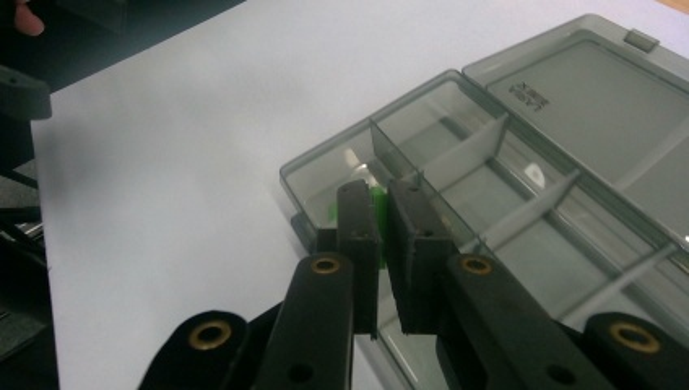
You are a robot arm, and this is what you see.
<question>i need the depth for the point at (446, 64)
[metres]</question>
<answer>0.283 m</answer>
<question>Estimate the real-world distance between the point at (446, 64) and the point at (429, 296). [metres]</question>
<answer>0.252 m</answer>
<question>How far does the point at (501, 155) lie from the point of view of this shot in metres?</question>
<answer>0.231 m</answer>
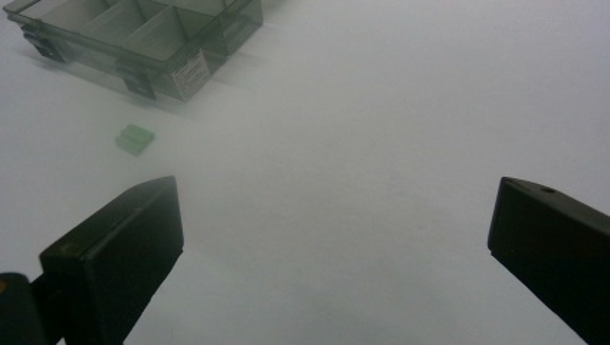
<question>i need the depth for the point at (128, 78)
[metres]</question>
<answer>0.244 m</answer>
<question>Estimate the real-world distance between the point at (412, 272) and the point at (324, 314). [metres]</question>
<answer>0.054 m</answer>
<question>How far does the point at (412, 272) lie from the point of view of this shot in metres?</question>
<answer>0.174 m</answer>
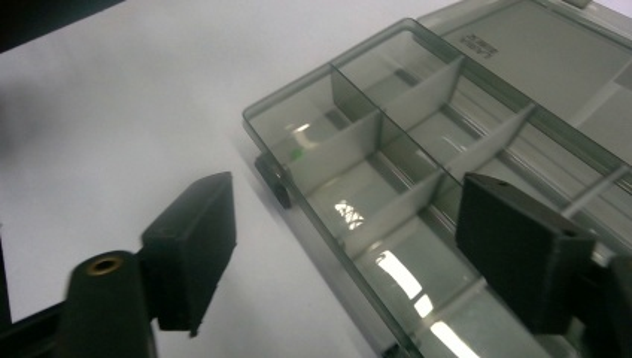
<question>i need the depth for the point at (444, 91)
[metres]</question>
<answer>0.208 m</answer>
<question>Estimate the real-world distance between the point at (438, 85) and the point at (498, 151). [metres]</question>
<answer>0.053 m</answer>
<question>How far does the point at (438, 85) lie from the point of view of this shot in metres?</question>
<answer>0.196 m</answer>
